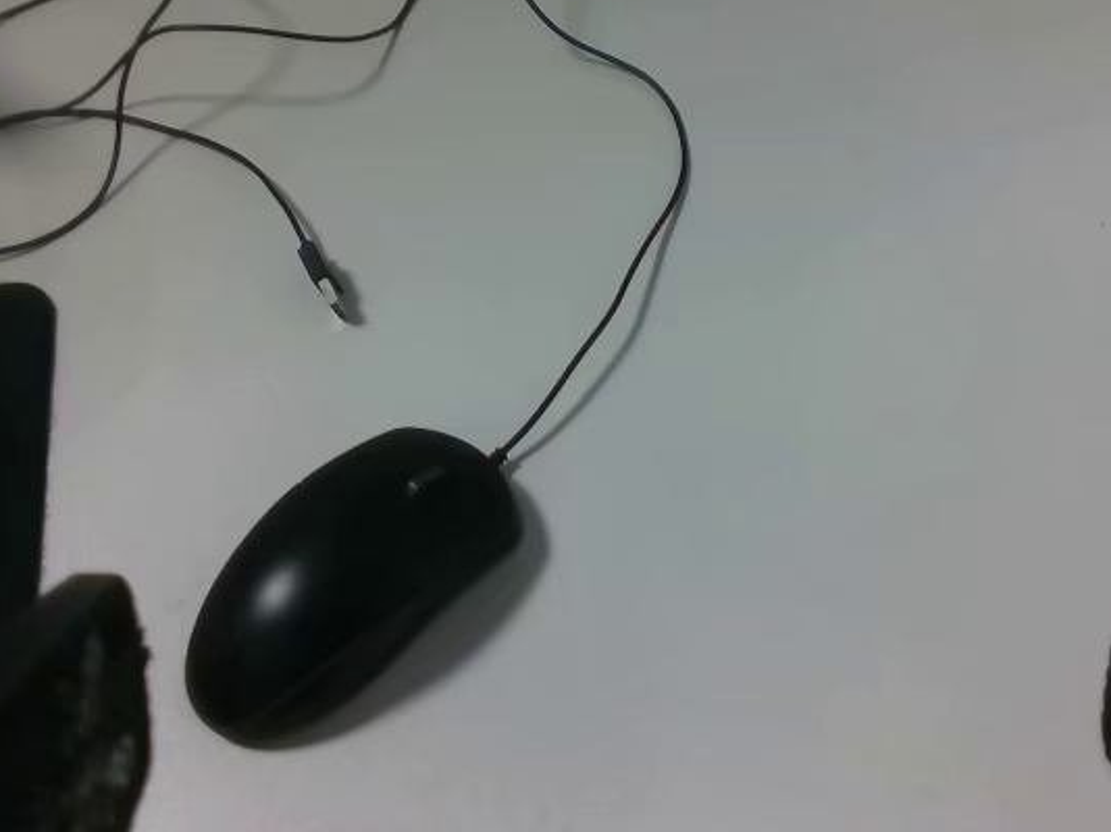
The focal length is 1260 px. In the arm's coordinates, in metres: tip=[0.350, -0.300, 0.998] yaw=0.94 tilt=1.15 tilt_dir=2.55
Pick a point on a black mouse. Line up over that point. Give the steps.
Black mouse: pixel (360, 581)
Where the gripper would land: below the image
Offset right in the image ~ -0.075 m
Offset up in the image ~ 0.140 m
Image right, in the arm's axes = (cos(yaw), sin(yaw)) = (cos(0.94), sin(0.94)) = (0.590, 0.808)
Image up, in the arm's axes = (-sin(yaw), cos(yaw)) = (-0.808, 0.590)
Move = offset right * image right + offset up * image up = -0.075 * (0.590, 0.808) + 0.140 * (-0.808, 0.590) = (-0.157, 0.022) m
Goal = tip + move = (0.350, -0.300) + (-0.157, 0.022) = (0.193, -0.278) m
Distance to move = sqrt((-0.157)**2 + 0.022**2) = 0.159 m
Lined up before moving (within 0.02 m)? 0.159 >= 0.02, so no
